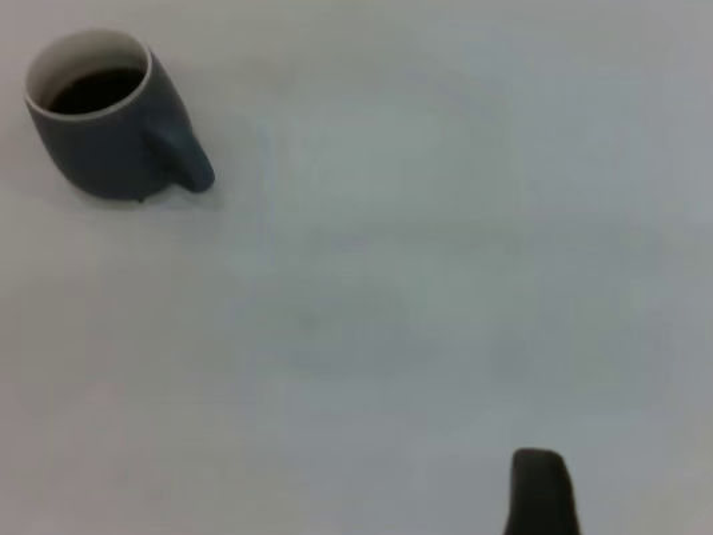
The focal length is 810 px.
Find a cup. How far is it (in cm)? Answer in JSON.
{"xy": [114, 131], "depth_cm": 51.1}
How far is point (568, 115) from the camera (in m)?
0.61
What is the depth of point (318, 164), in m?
0.59
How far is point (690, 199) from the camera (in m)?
0.57
